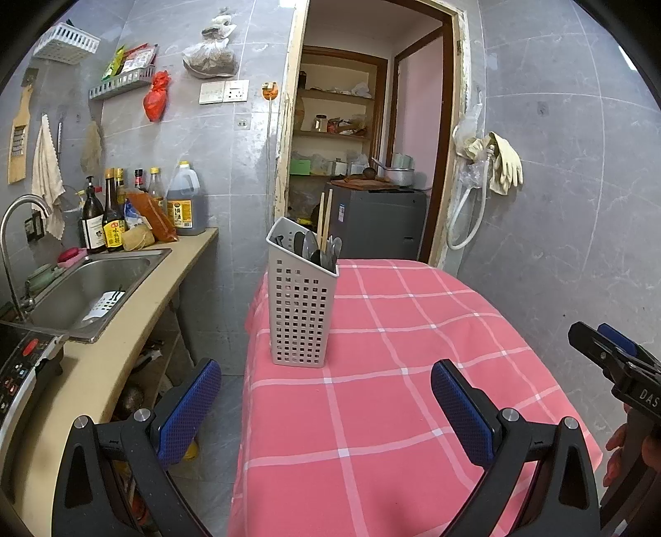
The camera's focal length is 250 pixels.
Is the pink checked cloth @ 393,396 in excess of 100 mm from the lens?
Yes.

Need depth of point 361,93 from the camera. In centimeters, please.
169.4

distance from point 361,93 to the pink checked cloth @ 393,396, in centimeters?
229.4

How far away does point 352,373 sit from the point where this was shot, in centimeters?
31.6

